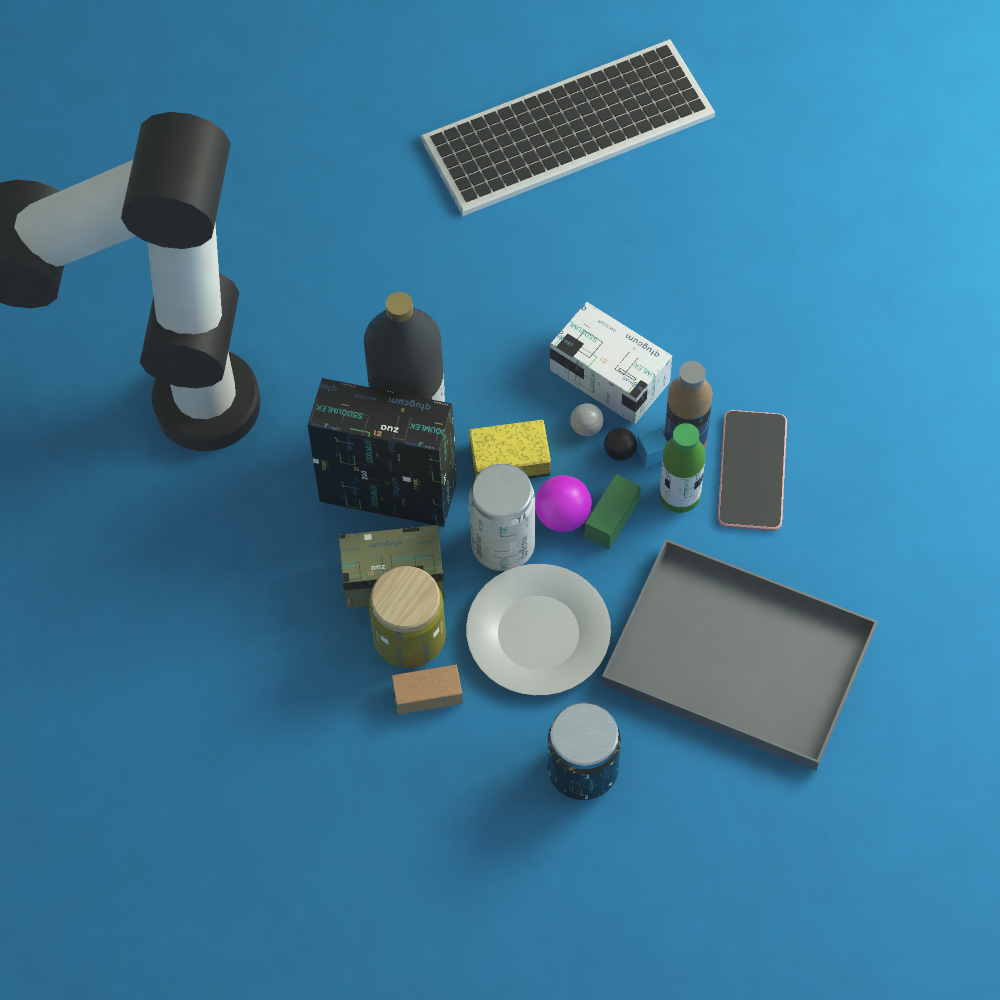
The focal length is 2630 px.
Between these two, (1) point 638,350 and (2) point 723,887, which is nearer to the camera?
(2) point 723,887

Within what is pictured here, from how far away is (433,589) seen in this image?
2.97 m

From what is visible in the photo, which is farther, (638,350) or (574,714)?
(638,350)

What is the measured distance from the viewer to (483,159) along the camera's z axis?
3351 millimetres

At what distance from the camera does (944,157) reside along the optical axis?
3.36 m

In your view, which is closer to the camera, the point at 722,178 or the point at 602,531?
the point at 602,531

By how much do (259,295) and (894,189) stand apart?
2.680 feet

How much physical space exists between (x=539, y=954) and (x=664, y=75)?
118.5 cm

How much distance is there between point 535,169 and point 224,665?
771mm

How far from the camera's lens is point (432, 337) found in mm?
2961

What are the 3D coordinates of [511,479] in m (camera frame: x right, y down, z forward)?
(0.013, -0.023, 2.998)

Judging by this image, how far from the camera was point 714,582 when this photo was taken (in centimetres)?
308.7

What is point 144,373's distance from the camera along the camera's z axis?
3232mm

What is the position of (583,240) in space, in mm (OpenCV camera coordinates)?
(105, -327, 3313)

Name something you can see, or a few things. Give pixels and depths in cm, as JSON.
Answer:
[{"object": "ball", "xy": [620, 444], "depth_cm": 313.5}, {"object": "jar", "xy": [583, 751], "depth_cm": 288.2}]

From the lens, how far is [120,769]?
299.2 centimetres

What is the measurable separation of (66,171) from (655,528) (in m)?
0.90

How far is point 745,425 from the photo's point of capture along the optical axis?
317.8 centimetres
